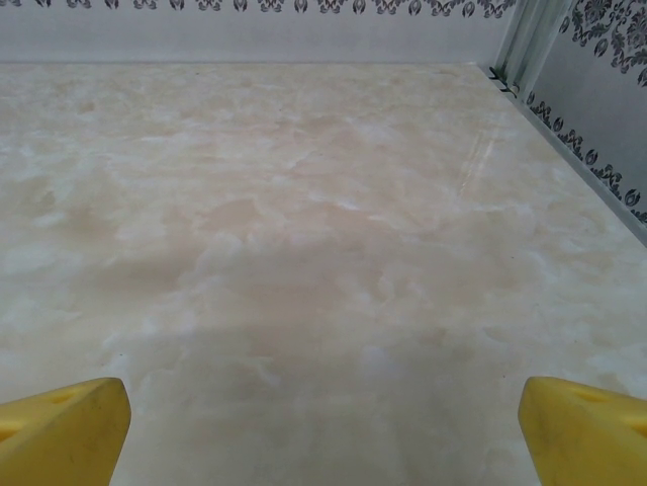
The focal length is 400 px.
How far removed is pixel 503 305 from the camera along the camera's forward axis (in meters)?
0.21

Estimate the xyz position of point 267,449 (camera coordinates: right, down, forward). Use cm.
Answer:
(-2.2, 7.8, 15.4)

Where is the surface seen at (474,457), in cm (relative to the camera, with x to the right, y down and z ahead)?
(6.0, 8.3, 15.7)

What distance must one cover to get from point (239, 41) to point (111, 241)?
0.925 feet

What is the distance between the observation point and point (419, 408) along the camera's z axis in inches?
6.64

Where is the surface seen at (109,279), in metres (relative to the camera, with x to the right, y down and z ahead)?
(-0.110, 0.017, 0.203)

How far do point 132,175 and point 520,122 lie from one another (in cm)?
31.5

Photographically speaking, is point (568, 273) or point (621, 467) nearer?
point (621, 467)

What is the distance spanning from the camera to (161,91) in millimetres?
341

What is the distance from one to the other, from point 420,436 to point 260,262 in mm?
116

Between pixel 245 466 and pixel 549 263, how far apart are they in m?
0.20

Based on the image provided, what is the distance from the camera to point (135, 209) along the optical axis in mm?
240

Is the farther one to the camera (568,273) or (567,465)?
(568,273)

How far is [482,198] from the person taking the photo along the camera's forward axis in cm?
26.9

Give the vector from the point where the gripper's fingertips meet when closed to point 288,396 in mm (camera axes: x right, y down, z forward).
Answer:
(-16, 28, 75)

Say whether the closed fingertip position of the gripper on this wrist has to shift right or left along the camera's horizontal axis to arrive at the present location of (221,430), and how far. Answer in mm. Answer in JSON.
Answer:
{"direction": "left", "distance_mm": 41}

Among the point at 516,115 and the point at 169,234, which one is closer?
the point at 169,234

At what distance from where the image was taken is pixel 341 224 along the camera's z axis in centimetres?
24.3

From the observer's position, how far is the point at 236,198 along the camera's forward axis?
0.828ft

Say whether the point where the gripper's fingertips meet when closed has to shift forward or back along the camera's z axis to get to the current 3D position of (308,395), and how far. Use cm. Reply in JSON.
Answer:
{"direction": "forward", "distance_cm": 7.6}

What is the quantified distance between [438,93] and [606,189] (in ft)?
0.58

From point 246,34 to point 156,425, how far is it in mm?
382

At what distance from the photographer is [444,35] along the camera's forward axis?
1.429 ft

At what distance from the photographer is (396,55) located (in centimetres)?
43.8

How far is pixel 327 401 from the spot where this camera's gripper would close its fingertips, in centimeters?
8.0

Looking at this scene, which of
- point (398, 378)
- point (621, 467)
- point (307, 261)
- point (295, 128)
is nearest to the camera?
point (621, 467)

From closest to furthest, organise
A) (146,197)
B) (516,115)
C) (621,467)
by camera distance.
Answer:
(621,467) → (146,197) → (516,115)
